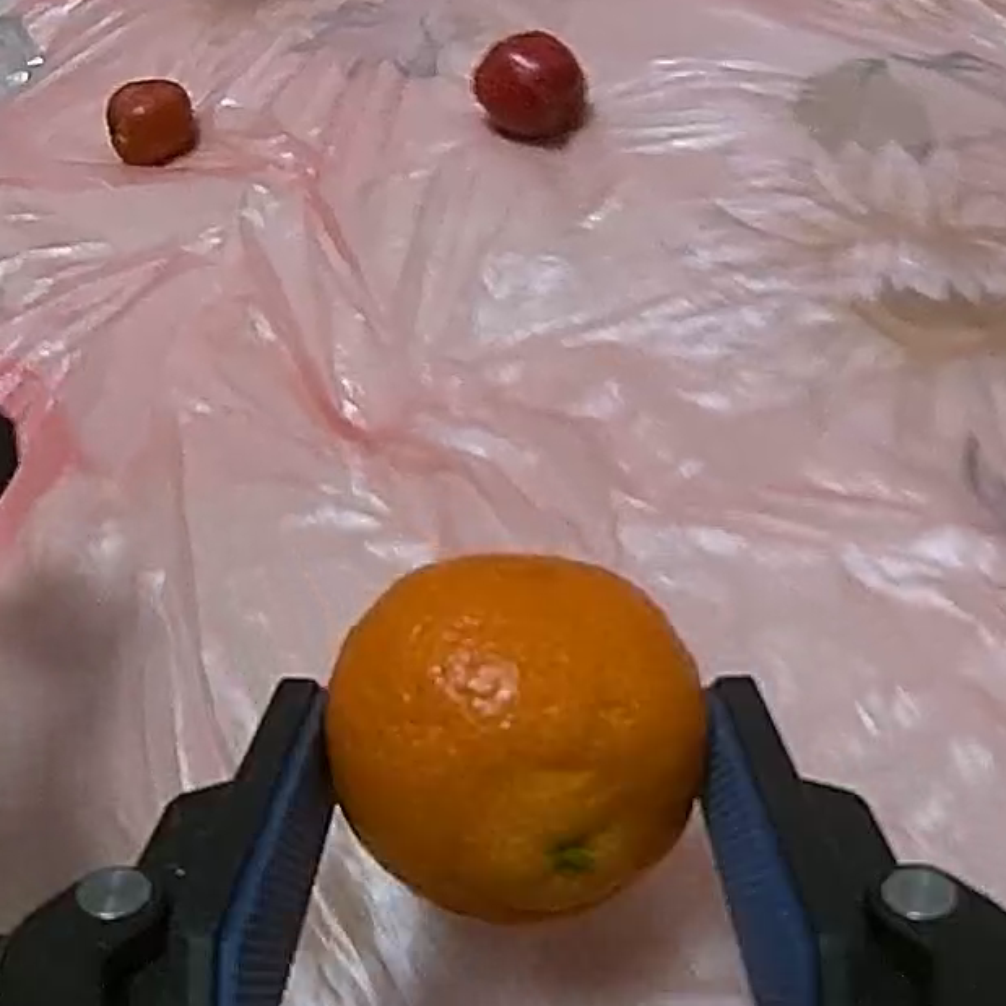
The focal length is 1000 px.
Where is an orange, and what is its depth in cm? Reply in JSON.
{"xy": [511, 704], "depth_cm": 9.8}
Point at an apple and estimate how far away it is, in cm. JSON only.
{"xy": [529, 82], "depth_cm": 29.5}
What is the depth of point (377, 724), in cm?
10.3
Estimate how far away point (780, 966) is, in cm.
7.6
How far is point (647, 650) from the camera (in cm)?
10.5
